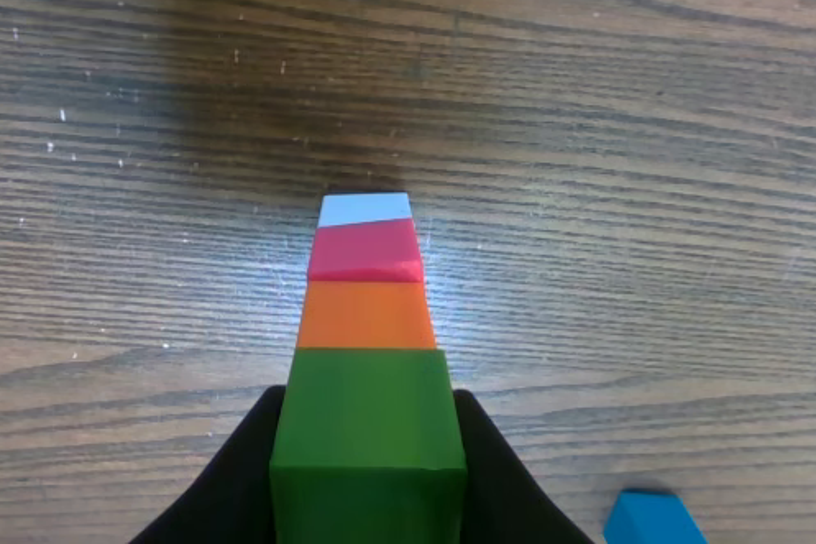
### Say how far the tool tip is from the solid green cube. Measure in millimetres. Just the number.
26

